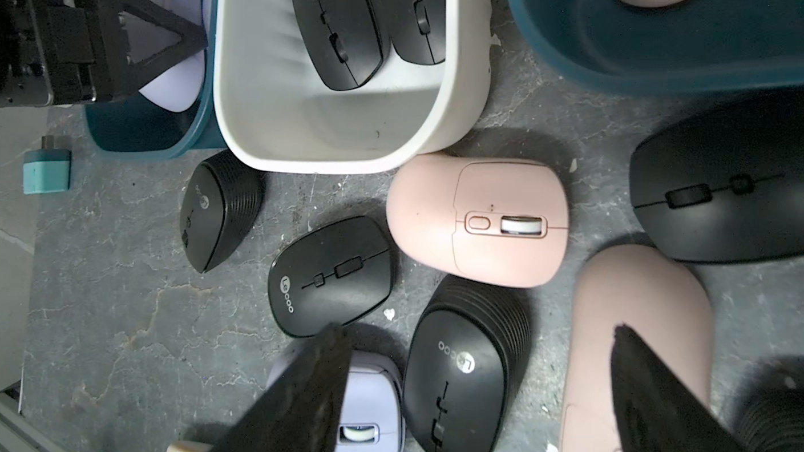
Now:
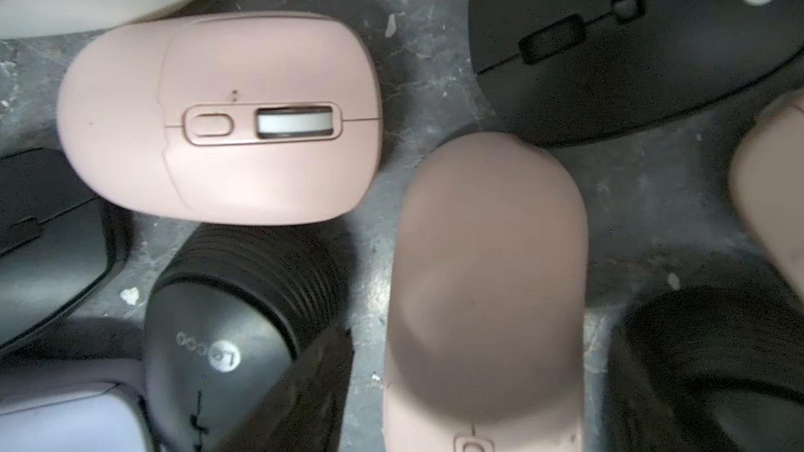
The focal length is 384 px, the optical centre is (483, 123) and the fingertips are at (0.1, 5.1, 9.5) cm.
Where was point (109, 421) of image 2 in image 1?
[381, 392]
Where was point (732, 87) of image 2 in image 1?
out of view
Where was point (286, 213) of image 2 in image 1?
[509, 279]
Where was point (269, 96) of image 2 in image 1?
[509, 209]
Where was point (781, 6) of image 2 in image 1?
out of view
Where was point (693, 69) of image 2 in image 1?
[792, 229]
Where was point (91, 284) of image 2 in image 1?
[380, 301]
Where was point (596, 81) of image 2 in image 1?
[719, 226]
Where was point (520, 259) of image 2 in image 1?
[663, 337]
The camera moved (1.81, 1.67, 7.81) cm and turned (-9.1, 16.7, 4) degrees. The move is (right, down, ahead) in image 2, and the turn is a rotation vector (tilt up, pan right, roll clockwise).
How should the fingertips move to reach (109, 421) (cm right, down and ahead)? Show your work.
Same point in image 1: (381, 392)
Lens distortion: small
Corrected for the turn = (381, 392) rotated by (9.1, -16.7, -4) degrees = (283, 344)
Disparity in x = 283 - 109 = 174 px
Pixels from centre = 283 - 483 = -200 px
Depth = (focal length * move right - pixels from centre * move ahead) / disparity = (384 * 1.81 - (-200) * 7.81) / 174 = (695.04 - (-1562)) / 174 = 2257.04 / 174 = 13.0 cm
Right of the camera ≈ -12.7 cm
Down from the camera ≈ 9.4 cm
From the fingertips = (right, down, depth) - fingertips = (-12.7, 9.4, 13.0) - (0.1, 5.1, 9.5) = (-12.8, 4.3, 3.5) cm
Between the fingers? no
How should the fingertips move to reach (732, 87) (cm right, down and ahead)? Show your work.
Same point in image 1: out of view, so can't triangulate
Depth by eye ≈ 9.1 cm
Right of the camera = (x - centre x) * depth / focal length = (732 - 483) * 9.1 / 384 = 5.9 cm
Down from the camera = (y - centre y) * depth / focal length = (87 - 123) * 9.1 / 384 = -0.9 cm
From the fingertips = (right, down, depth) - fingertips = (5.9, -0.9, 9.1) - (0.1, 5.1, 9.5) = (5.8, -6.0, -0.4) cm
Between the fingers? no
